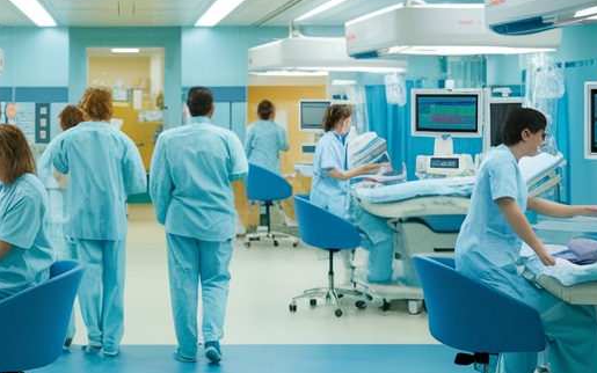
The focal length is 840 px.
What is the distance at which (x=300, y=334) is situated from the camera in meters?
5.80

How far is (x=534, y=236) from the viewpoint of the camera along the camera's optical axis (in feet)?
12.6

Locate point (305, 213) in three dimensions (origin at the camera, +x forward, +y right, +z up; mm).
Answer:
(6386, 30, -195)

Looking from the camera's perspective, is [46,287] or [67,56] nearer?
[46,287]

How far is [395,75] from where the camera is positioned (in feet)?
28.9

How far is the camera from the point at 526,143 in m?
4.05

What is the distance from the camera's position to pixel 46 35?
10.2 meters

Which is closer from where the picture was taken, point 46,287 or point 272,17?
point 46,287

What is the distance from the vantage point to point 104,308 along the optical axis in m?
5.07

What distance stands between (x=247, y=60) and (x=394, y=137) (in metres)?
2.05

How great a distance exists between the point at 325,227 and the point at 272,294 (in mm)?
1040

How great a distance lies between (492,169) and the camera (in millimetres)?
3914

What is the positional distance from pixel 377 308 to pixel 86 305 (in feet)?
8.22

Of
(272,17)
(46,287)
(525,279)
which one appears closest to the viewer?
(46,287)

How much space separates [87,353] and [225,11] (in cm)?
476

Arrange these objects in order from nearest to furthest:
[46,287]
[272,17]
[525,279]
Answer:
[46,287] → [525,279] → [272,17]

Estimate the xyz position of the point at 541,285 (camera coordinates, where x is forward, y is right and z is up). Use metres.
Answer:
(3.84, 0.98, -0.40)

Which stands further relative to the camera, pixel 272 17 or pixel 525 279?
pixel 272 17

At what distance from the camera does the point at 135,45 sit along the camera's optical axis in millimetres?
11028

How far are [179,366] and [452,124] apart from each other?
11.2ft

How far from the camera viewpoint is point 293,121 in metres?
10.9

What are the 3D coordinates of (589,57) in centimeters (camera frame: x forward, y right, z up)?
(855, 266, 124)

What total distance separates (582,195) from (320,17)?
3477mm
